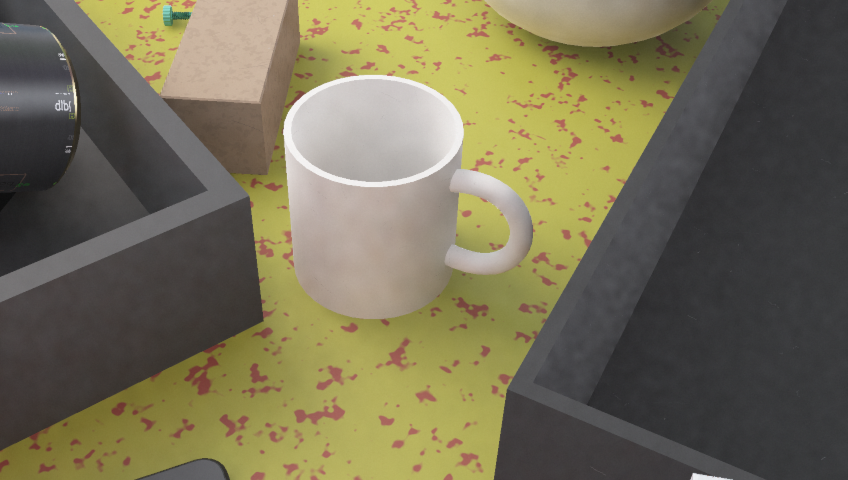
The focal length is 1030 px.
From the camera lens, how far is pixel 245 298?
44.3 cm

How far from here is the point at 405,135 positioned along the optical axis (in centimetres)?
47.8

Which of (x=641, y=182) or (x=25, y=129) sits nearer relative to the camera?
(x=641, y=182)

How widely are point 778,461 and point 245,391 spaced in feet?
0.716

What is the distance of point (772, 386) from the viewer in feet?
1.441

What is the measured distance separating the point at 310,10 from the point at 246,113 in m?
0.163

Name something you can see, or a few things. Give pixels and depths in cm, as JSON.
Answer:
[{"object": "box", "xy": [235, 78], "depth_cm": 51.0}]

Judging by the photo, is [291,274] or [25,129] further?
[291,274]

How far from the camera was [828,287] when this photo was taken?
482 millimetres

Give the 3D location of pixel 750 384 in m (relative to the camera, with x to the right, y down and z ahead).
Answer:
(0.139, 0.061, 0.440)

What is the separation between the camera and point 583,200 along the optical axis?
525 mm

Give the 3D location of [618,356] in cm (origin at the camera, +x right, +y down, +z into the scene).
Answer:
(8.4, 5.1, 44.8)

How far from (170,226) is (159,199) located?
0.087 m

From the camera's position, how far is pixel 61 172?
1.480ft

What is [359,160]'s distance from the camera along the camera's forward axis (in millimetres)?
491

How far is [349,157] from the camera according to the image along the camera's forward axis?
1.600 ft

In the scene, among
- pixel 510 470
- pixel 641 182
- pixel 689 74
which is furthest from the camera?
pixel 689 74

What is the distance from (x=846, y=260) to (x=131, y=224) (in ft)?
1.084
